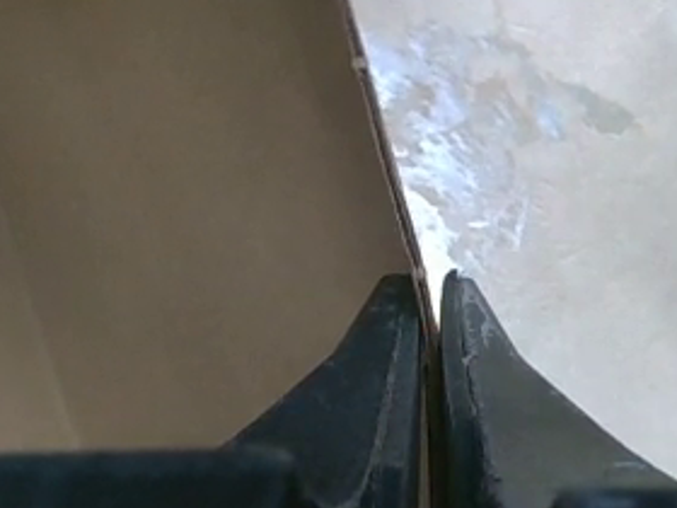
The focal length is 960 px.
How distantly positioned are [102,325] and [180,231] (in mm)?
30

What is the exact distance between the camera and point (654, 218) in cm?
35.4

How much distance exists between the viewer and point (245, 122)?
158mm

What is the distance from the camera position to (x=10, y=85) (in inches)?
7.39

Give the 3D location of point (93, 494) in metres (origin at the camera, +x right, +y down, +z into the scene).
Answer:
(-0.008, 0.008, 0.035)

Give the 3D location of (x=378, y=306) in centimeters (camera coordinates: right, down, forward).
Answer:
(0.5, 0.7, 12.6)

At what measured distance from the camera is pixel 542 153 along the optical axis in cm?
34.1

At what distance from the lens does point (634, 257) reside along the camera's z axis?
35.3 cm

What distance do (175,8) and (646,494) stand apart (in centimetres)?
14.3

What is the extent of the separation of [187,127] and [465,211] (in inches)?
7.32

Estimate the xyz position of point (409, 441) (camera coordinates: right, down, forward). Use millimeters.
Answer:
(7, 17, 87)

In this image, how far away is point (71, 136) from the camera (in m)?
0.18

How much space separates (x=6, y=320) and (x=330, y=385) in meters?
0.12

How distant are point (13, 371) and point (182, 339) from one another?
0.160ft

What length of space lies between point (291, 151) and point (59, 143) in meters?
0.05

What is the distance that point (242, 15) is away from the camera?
15.4cm

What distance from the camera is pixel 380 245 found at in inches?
5.84

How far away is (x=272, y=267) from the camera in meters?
0.16
